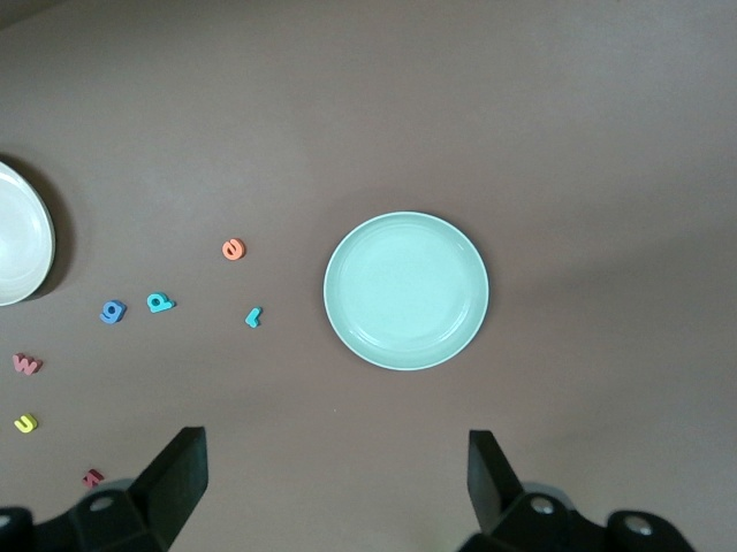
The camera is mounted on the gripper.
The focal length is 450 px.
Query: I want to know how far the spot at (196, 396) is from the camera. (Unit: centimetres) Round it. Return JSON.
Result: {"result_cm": 62}
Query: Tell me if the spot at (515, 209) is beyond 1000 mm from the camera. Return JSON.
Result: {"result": false}
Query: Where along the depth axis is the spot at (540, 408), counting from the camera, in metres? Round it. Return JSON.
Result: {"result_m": 0.58}
